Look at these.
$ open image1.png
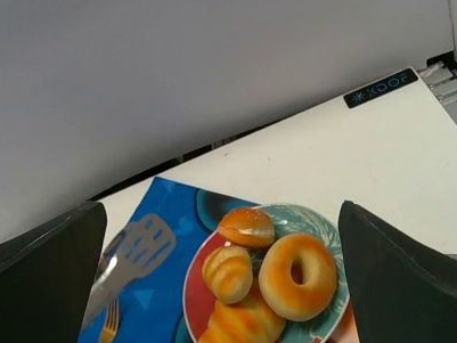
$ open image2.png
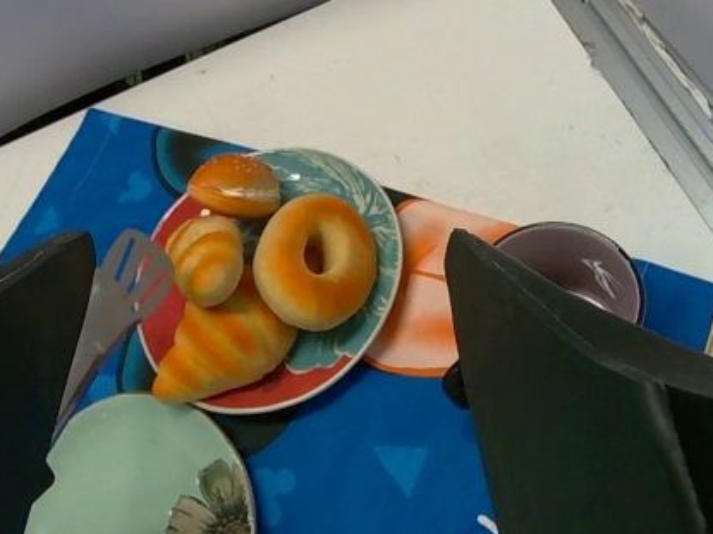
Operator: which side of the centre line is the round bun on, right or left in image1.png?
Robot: right
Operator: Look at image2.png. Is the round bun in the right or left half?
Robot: left
